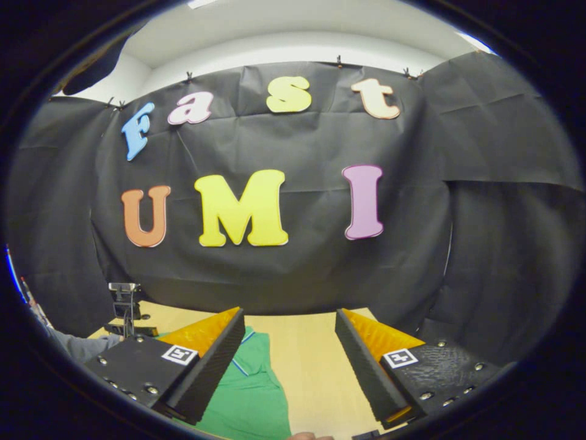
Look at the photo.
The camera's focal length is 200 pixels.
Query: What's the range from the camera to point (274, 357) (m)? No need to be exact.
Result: About 0.46 m.
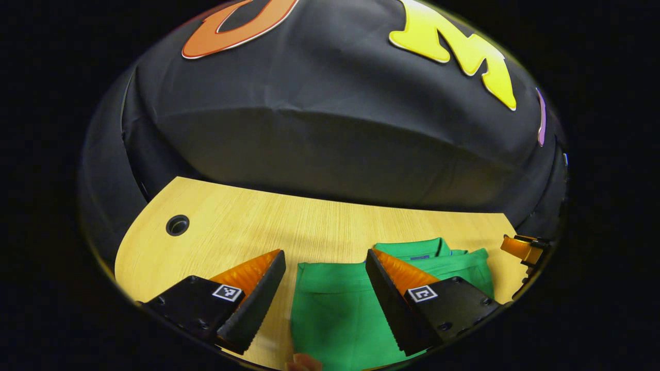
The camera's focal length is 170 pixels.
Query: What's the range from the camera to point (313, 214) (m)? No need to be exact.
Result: About 0.27 m.
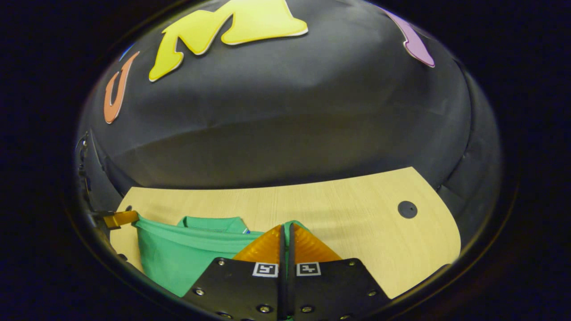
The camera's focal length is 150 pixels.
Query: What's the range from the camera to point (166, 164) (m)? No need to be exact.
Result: About 0.28 m.
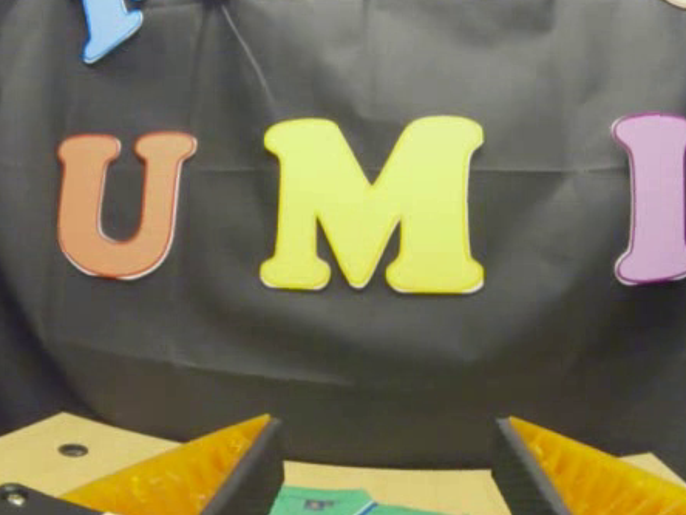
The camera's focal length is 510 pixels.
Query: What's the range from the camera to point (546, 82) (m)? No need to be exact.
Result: About 0.75 m.
